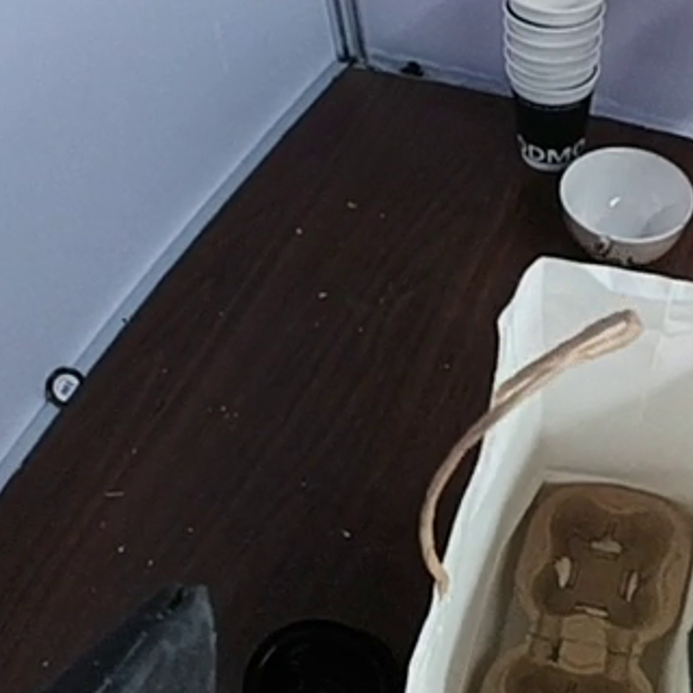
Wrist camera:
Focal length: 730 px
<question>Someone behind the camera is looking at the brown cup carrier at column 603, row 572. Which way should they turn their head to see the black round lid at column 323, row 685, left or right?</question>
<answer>left</answer>
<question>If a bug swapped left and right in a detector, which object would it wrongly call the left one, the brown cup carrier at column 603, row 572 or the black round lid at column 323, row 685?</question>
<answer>the brown cup carrier</answer>
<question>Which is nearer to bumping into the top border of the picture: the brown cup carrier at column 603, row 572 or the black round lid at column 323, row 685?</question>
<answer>the brown cup carrier</answer>
